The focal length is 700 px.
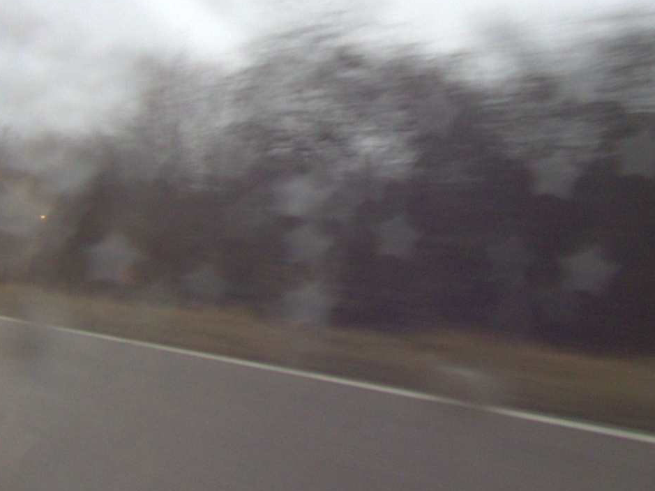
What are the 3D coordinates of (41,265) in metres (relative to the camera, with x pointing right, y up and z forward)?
(-8.58, -0.57, 21.27)

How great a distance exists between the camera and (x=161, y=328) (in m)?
10.9

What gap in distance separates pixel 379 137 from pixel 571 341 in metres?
6.97

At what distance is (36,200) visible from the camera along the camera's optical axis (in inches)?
938

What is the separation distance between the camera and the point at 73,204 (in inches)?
840

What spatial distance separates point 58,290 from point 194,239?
6.48 metres

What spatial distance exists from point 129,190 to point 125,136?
1.64 m

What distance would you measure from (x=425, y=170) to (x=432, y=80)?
291 cm

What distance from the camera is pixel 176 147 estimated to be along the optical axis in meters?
21.1

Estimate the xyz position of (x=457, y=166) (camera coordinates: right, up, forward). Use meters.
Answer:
(2.10, 1.24, 11.12)

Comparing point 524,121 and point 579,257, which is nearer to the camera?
point 579,257

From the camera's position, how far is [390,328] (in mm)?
11690

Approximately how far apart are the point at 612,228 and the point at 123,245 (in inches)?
523

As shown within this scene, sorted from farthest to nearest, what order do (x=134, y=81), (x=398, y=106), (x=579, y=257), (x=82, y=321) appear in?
(x=134, y=81)
(x=398, y=106)
(x=82, y=321)
(x=579, y=257)

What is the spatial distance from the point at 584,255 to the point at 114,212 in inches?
629

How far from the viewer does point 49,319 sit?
40.2ft

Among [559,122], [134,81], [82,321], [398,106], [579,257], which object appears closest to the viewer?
[579,257]

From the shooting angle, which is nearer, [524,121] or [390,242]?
[524,121]

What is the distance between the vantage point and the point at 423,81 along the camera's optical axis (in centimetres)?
1301

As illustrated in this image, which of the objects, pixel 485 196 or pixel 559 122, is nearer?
pixel 559 122

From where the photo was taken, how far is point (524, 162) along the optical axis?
1075cm

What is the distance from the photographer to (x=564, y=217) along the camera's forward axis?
972 centimetres

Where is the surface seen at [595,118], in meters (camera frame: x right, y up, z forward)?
(4.10, 1.88, 10.44)
